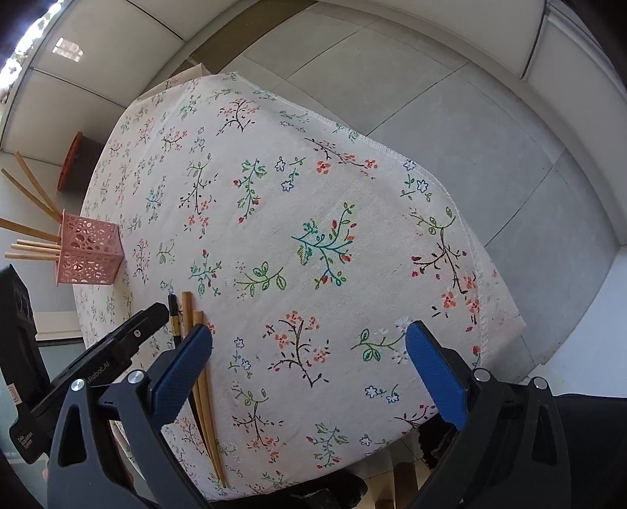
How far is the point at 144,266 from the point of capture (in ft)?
0.78

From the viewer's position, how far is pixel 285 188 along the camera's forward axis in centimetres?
17.2

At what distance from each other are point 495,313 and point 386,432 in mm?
110

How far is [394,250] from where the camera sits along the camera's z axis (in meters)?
0.14

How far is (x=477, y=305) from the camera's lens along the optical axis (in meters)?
0.12

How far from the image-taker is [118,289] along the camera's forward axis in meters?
0.27

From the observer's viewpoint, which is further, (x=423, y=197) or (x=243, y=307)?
(x=243, y=307)

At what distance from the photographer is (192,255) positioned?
0.671ft

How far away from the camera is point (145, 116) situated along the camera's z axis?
28.3cm

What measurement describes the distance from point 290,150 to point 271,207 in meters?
0.05

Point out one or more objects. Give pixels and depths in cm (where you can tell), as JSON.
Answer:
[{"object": "red-rimmed brown basket", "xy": [77, 161]}, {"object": "wooden chopsticks", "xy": [188, 309], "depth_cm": 19.9}]

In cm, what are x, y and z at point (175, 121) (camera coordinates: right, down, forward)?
(-17.5, -17.9, 24.3)

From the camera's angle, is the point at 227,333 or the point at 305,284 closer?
the point at 305,284

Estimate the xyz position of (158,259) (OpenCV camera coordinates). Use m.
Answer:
(-0.164, 0.001, 0.227)

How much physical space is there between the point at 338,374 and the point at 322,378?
0.040 ft

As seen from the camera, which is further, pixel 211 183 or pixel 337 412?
pixel 211 183

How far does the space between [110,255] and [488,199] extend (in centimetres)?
60.0

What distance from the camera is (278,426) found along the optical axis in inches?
6.42
